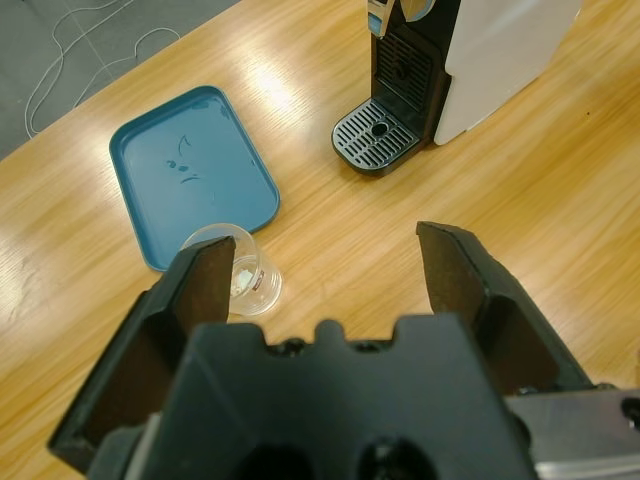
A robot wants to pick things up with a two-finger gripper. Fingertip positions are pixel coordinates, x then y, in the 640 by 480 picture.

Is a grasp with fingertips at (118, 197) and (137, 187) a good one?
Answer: Yes

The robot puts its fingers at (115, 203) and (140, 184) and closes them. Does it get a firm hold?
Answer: Yes

